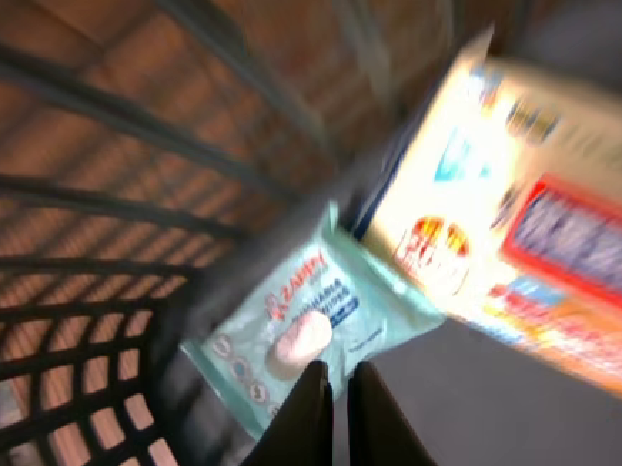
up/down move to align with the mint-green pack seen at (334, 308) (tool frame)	down 69 mm
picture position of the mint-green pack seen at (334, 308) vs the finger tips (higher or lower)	higher
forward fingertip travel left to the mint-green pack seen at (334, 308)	120 mm
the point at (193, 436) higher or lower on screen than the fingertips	lower
